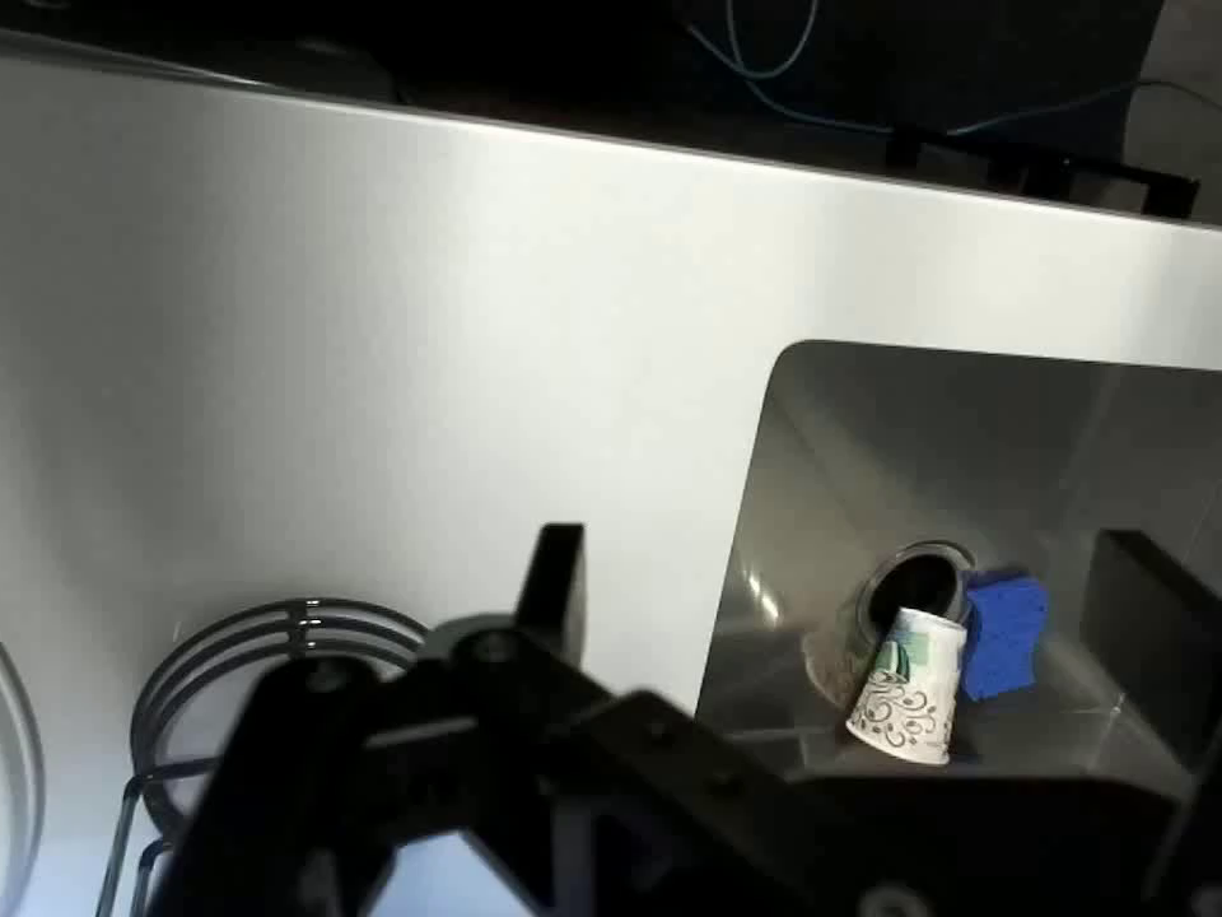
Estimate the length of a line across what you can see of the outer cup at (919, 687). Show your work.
Real span ≈ 7.4 cm
Opposite edges: (871, 671), (953, 698)
Span in the image = √((953 - 871)² + (698 - 671)²) = 86 px
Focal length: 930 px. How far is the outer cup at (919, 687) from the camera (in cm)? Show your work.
Distance from the camera = focal length · real span / span in the image = 930 · 7.4 / 86 = 80.0 cm
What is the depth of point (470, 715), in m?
0.109
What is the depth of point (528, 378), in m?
0.438
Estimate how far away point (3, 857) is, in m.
0.448
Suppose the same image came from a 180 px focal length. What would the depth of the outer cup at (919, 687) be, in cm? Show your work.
Distance from the camera = focal length · real span / span in the image = 180 · 7.4 / 86 = 15.5 cm
